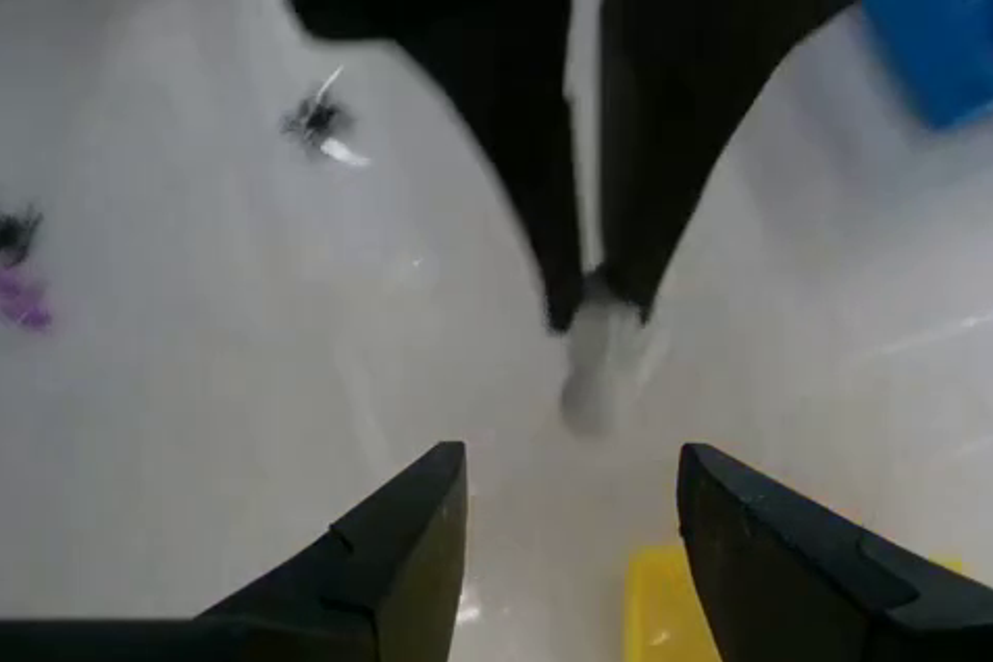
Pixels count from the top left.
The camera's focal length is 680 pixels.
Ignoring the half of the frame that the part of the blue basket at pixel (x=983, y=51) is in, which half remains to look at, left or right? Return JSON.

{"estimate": "left"}

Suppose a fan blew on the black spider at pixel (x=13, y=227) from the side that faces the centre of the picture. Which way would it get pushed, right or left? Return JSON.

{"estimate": "left"}

